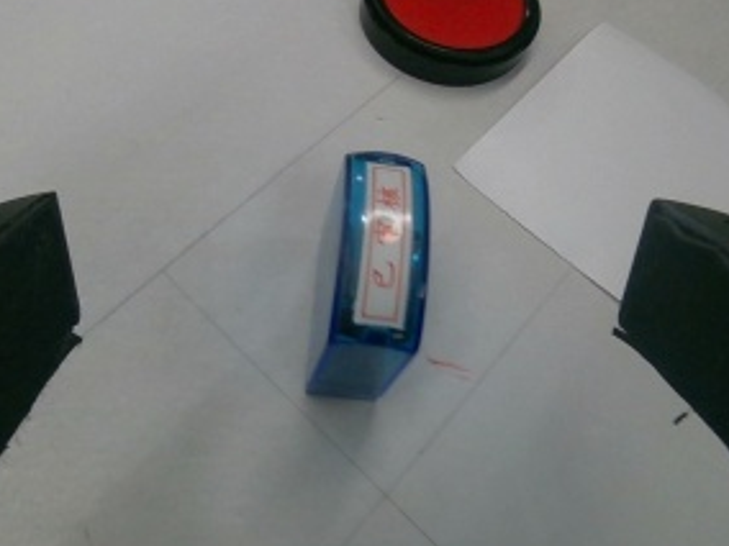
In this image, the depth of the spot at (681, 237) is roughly 7.8 centimetres.
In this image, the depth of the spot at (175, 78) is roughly 19.3 centimetres.
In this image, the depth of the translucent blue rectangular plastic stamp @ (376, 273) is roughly 11.6 centimetres.
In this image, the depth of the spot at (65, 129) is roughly 17.7 centimetres.
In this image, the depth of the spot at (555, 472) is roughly 16.2 centimetres.
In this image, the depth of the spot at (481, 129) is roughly 20.6 centimetres.
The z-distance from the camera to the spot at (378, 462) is 15.4 centimetres.
